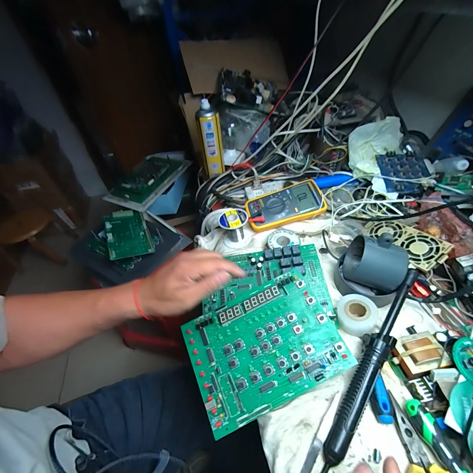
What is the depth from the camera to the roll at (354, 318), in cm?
39.4
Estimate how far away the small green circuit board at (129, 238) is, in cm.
74.6
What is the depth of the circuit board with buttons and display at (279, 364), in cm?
36.7
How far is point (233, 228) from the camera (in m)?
0.51
